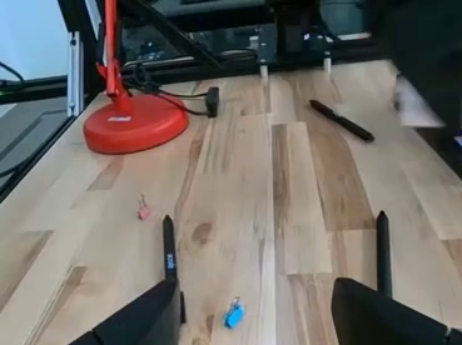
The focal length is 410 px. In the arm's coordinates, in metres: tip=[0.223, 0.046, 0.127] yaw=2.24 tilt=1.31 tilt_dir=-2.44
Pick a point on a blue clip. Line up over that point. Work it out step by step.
Blue clip: pixel (234, 316)
Spot straight below the gripper: below the image
Gap right in the image ~ -0.026 m
Gap up in the image ~ 0.119 m
Image right, in the arm's axes = (cos(yaw), sin(yaw)) = (cos(2.24), sin(2.24)) = (-0.620, 0.784)
Image up, in the arm's axes = (-sin(yaw), cos(yaw)) = (-0.784, -0.620)
Move = gap right * image right + gap up * image up = -0.026 * (-0.620, 0.784) + 0.119 * (-0.784, -0.620) = (-0.077, -0.094) m
Goal = tip + move = (0.223, 0.046) + (-0.077, -0.094) = (0.146, -0.048) m
Length of the move = sqrt((-0.077)**2 + (-0.094)**2) = 0.122 m
Already lined up (within 0.02 m)? 0.122 >= 0.02, so no
